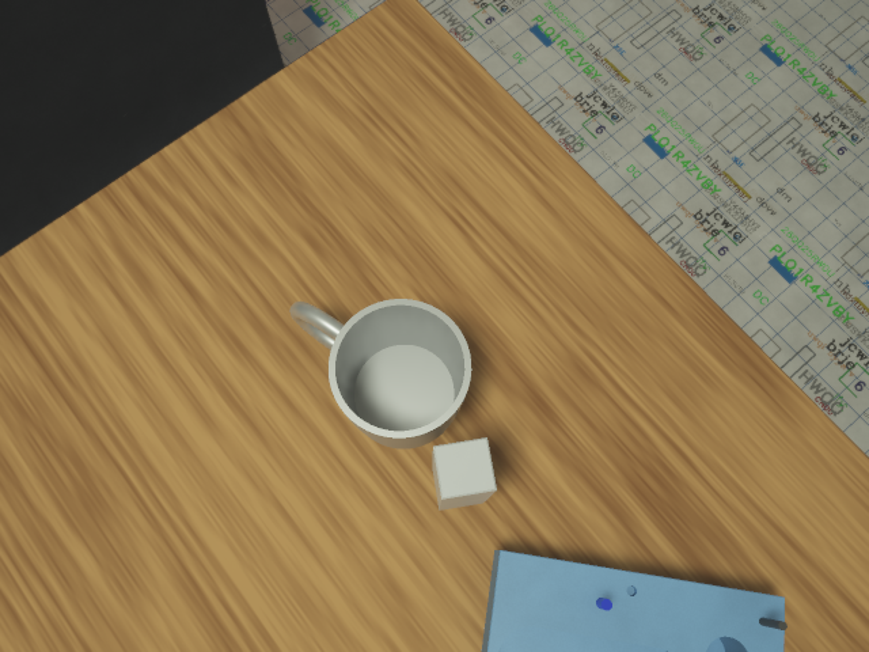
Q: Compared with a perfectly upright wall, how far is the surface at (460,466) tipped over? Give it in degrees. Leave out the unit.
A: 90
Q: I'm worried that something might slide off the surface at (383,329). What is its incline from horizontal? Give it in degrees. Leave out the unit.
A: 87
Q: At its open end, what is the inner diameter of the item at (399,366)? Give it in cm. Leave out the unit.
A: 6.7
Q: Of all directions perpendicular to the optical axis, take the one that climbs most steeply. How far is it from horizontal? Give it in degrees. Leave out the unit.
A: 17
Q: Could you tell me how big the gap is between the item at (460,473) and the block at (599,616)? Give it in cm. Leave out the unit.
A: 2.7
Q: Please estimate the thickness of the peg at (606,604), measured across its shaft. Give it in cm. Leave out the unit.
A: 0.6
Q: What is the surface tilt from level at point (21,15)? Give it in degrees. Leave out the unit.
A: 90
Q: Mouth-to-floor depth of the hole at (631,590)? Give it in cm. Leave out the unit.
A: 0.5
